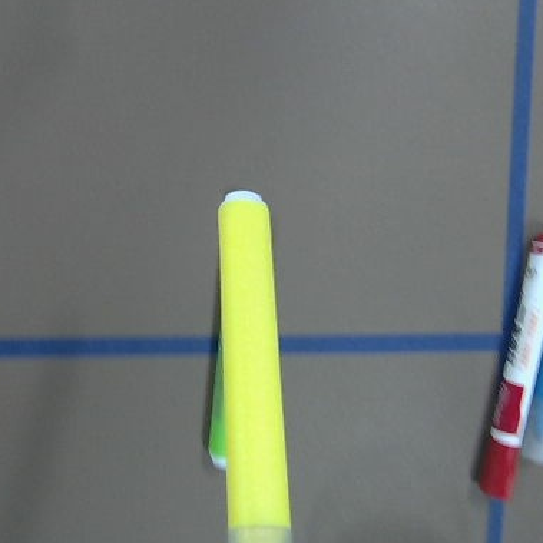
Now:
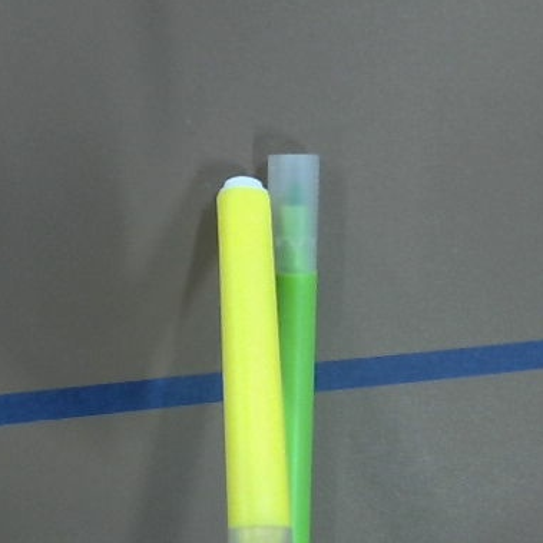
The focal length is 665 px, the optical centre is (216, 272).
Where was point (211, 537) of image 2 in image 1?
[167, 384]
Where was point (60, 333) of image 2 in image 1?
[93, 248]
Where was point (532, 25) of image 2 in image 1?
[390, 101]
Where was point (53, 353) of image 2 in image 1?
[87, 259]
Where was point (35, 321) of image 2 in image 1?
[79, 239]
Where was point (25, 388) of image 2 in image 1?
[68, 278]
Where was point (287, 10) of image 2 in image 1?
[247, 76]
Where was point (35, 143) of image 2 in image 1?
[92, 135]
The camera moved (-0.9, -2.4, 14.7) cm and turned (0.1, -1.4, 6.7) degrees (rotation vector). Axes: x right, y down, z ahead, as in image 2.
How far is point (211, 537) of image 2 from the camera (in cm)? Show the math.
Match in image 1: (167, 384)
Lens distortion: small
With the camera's turn undone = (167, 384) rotated by (-0.1, 1.4, -6.7) degrees = (197, 389)
Disparity in y = 389 − 537 = -148 px
Pixels from centre = 389 − 272 = 117 px
Depth = (focal length × move down − pixels from centre × move ahead) / disparity = (665 × (-2.4) − 117 × 14.7) / (-148) = (-1596 − 1719.9) / (-148) = -3315.9 / (-148) = 22.4 cm
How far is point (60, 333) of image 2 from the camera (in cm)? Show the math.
Match in image 1: (93, 248)
Lens distortion: small
With the camera's turn undone = (93, 248) rotated by (-0.1, 1.4, -6.7) degrees = (108, 263)
Disparity in y = 263 − 333 = -70 px
Pixels from centre = 263 − 272 = -9 px
Depth = (focal length × move down − pixels from centre × move ahead) / disparity = (665 × (-2.4) − (-9) × 14.7) / (-70) = (-1596 − (-132.3)) / (-70) = -1463.7 / (-70) = 20.9 cm
